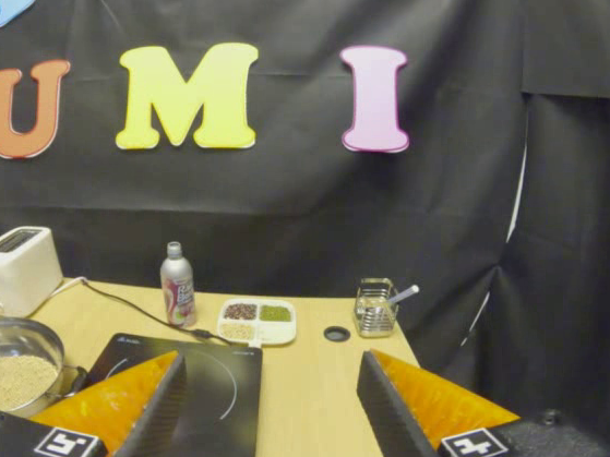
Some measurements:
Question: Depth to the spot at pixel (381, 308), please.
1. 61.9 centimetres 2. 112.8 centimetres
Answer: 1.

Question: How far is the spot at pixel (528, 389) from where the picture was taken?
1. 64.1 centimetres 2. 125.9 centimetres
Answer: 1.

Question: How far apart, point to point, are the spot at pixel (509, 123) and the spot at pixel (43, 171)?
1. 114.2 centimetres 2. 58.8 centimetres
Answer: 1.

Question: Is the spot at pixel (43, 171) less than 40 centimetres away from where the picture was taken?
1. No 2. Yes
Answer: 1.

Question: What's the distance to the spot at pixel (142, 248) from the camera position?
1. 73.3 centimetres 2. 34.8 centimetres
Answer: 1.

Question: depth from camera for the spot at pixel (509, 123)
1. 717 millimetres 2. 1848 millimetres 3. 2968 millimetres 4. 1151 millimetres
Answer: 1.

